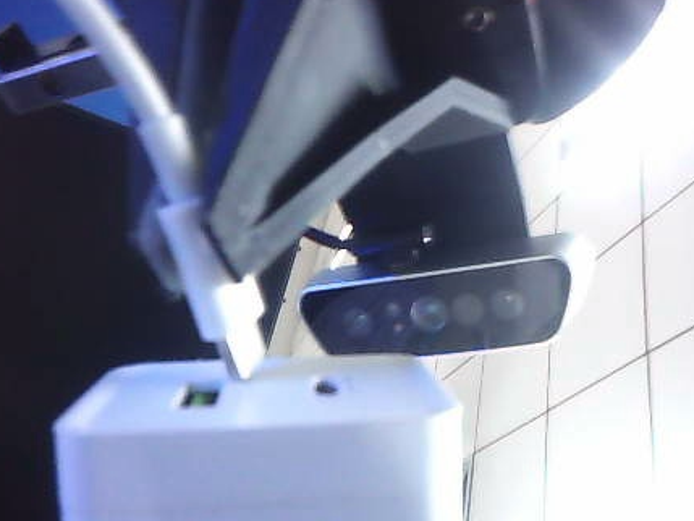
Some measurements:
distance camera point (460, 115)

5.5 in

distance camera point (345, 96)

4.7 in

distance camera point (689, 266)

103.0 in

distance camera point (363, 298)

7.5 in

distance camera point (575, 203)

138.4 in

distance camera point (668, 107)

124.5 in

